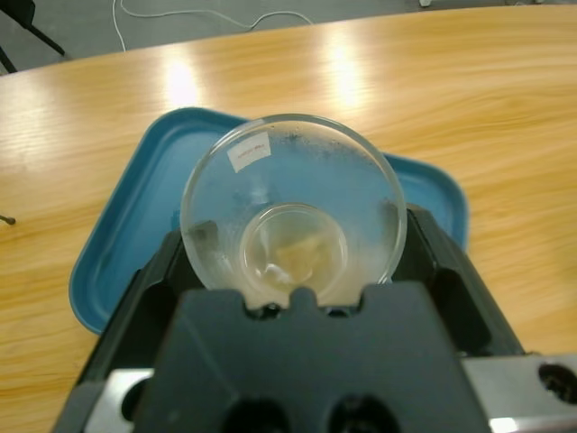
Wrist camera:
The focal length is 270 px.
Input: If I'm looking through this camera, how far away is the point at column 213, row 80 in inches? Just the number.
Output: 9.0
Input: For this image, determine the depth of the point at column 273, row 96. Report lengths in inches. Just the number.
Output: 8.9
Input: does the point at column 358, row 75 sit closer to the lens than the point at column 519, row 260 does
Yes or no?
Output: no
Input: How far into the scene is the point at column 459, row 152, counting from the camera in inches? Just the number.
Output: 8.3
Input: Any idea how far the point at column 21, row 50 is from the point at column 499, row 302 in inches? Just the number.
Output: 81.2
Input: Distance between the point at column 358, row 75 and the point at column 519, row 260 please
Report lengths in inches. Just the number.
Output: 7.6
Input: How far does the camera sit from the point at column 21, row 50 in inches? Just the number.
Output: 48.8
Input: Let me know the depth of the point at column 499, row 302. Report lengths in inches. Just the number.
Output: 7.0
